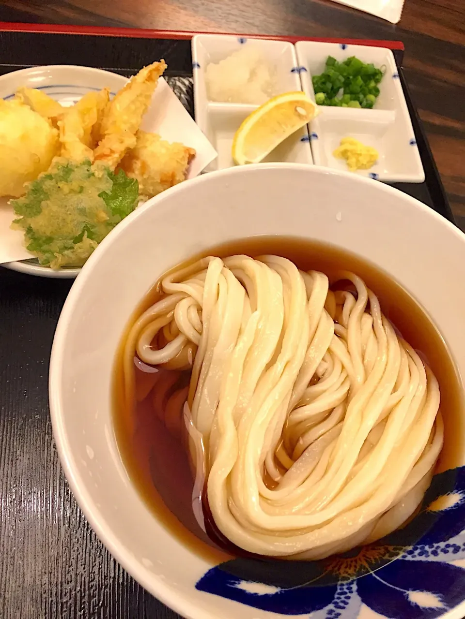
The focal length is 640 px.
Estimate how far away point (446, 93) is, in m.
0.425
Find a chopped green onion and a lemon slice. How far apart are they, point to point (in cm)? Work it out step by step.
Chopped green onion: pixel (348, 83), depth ≈ 41.7 cm
Lemon slice: pixel (271, 126), depth ≈ 37.3 cm
Offset across the image ≈ 6.7 cm
Depth offset = 41.7 - 37.3 = 4.4 cm
Distance = √(offset across the image² + depth offset²) = √(6.7² + 4.4²) = 8.0 cm
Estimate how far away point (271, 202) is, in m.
0.263
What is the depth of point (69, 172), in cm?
30.9
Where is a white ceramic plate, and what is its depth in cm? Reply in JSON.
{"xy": [363, 123], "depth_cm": 40.9}
